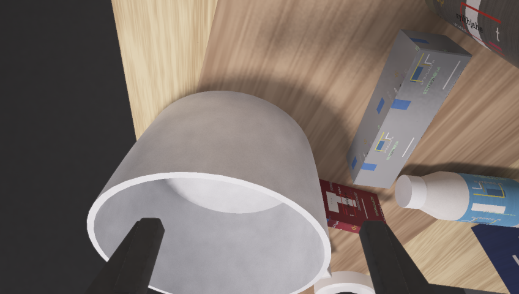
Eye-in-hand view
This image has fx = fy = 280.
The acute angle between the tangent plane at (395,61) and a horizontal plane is 90 degrees.
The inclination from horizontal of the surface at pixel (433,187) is 69 degrees.
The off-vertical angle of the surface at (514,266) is 0 degrees.
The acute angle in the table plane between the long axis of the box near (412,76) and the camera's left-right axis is 83 degrees.
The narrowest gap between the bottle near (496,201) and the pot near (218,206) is 79 mm.
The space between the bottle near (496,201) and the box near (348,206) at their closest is 17 mm.
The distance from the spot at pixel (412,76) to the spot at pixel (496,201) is 153 mm.
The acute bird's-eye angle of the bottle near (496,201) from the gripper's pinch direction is 5 degrees.
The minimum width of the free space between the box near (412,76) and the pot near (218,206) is 28 mm.
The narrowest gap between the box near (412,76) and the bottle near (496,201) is 22 mm.
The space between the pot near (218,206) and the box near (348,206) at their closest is 5 mm.
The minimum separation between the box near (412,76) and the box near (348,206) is 36 mm.
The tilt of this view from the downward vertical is 40 degrees.
